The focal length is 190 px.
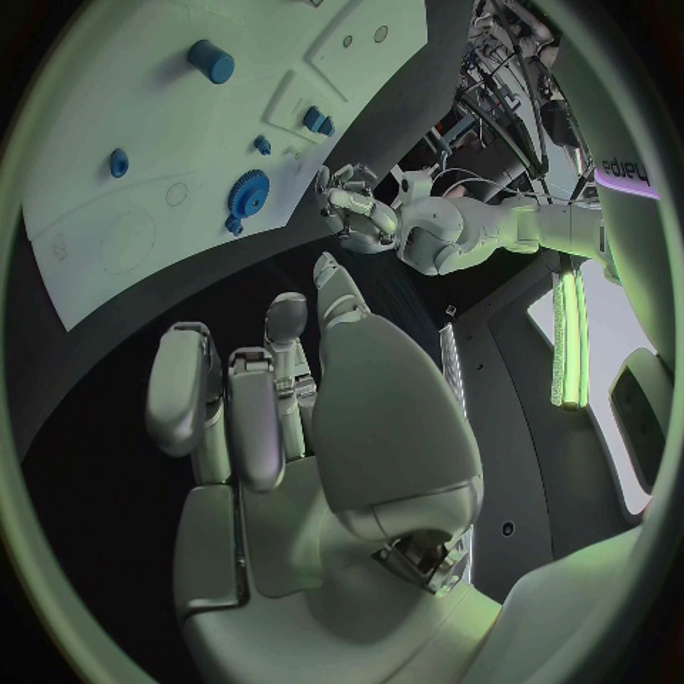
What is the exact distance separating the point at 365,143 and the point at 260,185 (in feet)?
0.882

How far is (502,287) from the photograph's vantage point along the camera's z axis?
2.200 meters

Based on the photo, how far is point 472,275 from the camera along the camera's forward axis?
2.367 meters

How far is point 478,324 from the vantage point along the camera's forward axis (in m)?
2.290

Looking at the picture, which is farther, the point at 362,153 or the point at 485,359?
the point at 485,359

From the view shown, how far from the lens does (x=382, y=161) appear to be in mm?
475

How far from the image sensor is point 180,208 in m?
0.142

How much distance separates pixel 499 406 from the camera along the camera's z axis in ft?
4.885

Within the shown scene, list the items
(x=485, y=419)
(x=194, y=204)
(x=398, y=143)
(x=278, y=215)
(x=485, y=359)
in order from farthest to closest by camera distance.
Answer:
(x=485, y=359) > (x=485, y=419) > (x=398, y=143) > (x=278, y=215) > (x=194, y=204)

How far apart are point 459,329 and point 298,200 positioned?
290.7 centimetres

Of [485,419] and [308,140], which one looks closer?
[308,140]

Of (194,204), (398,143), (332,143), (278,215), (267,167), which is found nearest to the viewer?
(194,204)

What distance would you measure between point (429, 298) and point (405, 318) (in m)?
1.090

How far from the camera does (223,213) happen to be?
203mm

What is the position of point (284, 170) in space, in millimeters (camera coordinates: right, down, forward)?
(-76, -200, 232)

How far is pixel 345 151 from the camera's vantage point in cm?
30.5

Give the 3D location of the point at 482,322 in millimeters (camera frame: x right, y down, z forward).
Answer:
(2034, -208, 2228)

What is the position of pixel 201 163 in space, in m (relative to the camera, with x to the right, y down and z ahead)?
(-0.129, -0.136, 0.125)

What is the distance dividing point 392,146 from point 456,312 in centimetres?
285.4

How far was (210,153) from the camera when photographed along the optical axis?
0.410 feet

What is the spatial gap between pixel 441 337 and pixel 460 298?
0.580 metres

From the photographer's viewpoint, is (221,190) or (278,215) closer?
(221,190)

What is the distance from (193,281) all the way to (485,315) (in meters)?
3.089
